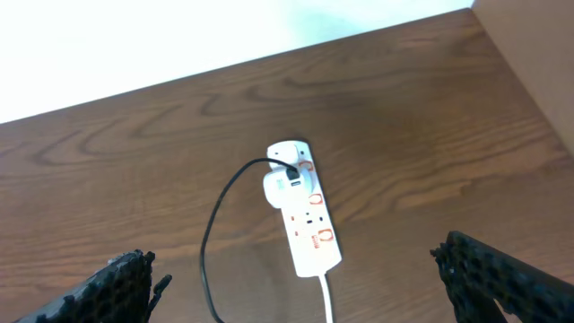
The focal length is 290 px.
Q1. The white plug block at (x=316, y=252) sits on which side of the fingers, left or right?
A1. right

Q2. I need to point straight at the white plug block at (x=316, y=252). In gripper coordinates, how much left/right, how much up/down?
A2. right: 4.3 centimeters / down: 21.4 centimeters

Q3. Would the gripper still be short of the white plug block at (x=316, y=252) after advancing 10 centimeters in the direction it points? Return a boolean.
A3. true

